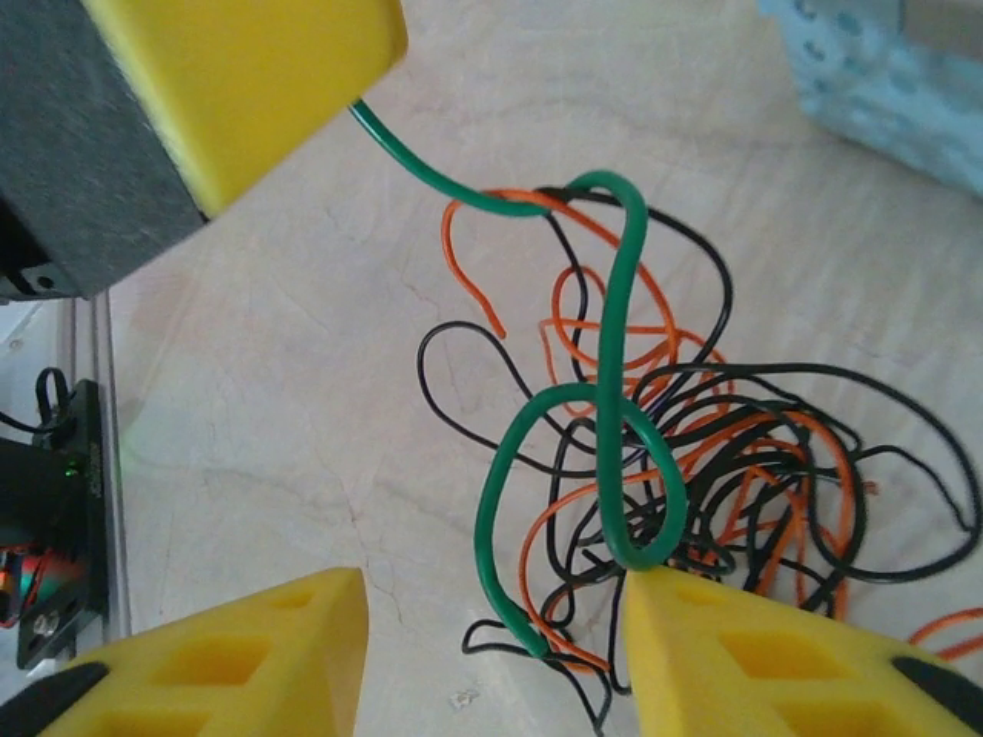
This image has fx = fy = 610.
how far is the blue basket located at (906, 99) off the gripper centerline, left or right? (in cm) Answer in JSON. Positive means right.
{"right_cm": 11.1}

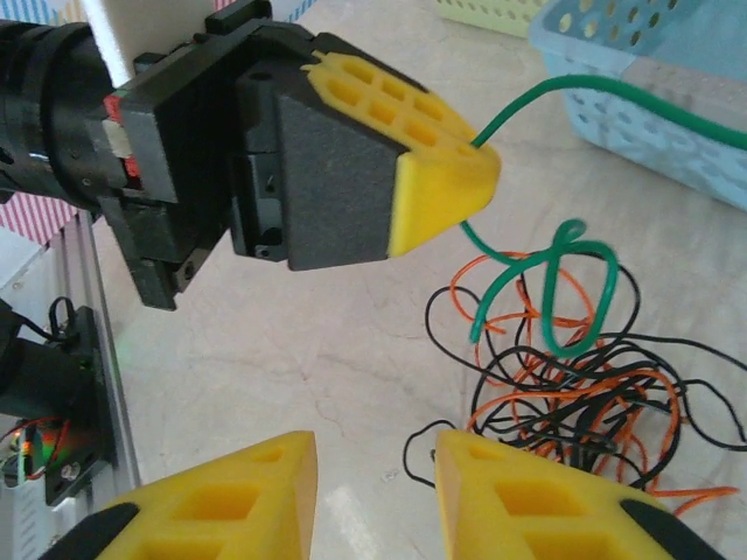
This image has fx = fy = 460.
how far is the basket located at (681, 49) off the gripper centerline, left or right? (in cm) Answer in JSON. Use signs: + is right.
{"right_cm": 18.6}

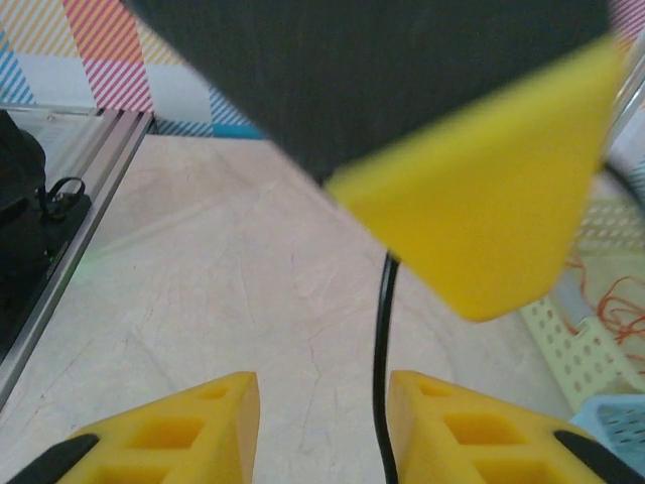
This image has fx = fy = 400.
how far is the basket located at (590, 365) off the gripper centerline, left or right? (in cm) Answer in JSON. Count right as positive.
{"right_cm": 20.4}

